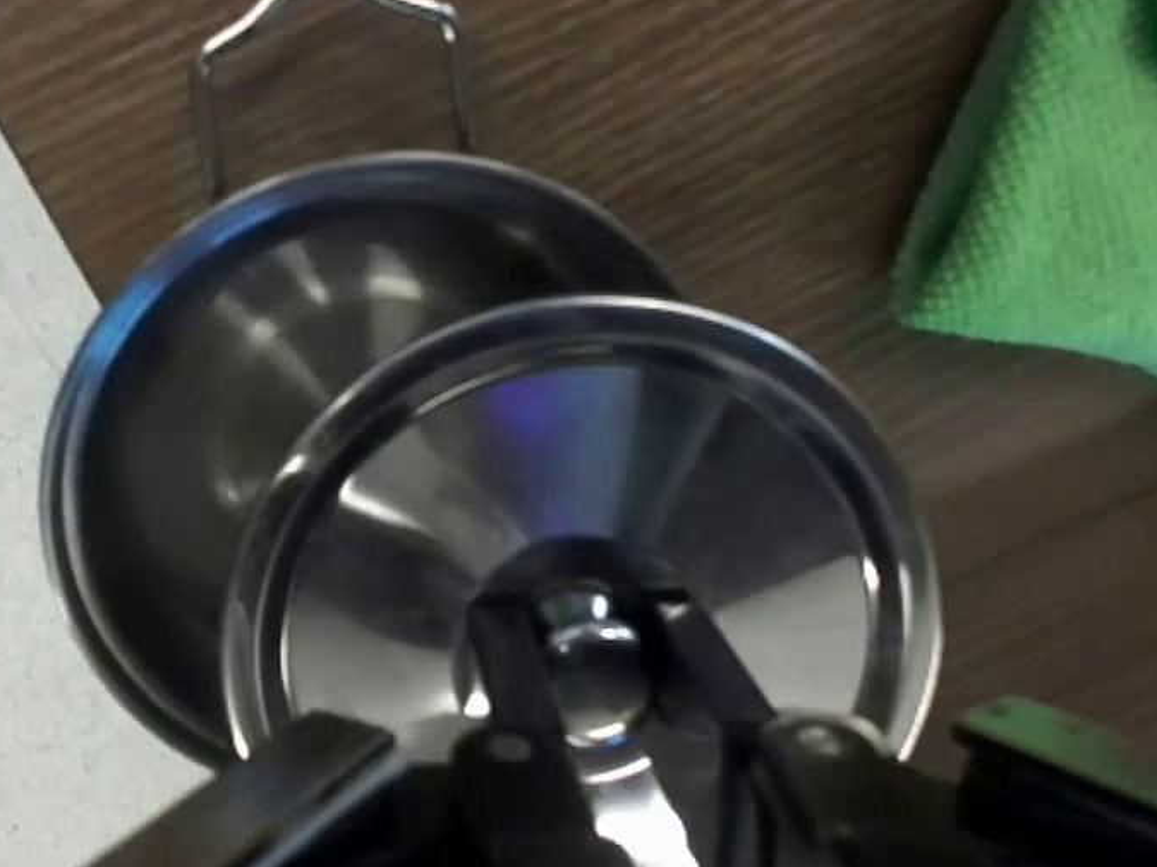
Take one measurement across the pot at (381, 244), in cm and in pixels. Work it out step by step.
Real size ≈ 9.0 cm
Edges: (76, 627), (513, 168)
Apparent size = √((513 - 76)² + (627 - 168)²) = 634 px
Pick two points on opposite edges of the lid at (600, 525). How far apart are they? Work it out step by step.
Real size ≈ 9.3 cm
Edges: (247, 527), (920, 525)
Apparent size = √((920 - 247)² + (527 - 525)²) = 673 px
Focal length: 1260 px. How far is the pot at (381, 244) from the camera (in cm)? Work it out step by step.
Depth = focal length · real size / apparent size = 1260 · 9.0 / 634 = 17.9 cm
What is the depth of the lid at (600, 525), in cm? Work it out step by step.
Depth = focal length · real size / apparent size = 1260 · 9.3 / 673 = 17.4 cm
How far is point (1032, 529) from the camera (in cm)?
23.1
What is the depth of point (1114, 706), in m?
0.25
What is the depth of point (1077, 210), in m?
0.18
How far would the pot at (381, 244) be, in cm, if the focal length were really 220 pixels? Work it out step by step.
Depth = focal length · real size / apparent size = 220 · 9.0 / 634 = 3.1 cm
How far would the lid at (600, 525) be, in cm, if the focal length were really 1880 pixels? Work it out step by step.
Depth = focal length · real size / apparent size = 1880 · 9.3 / 673 = 26.0 cm
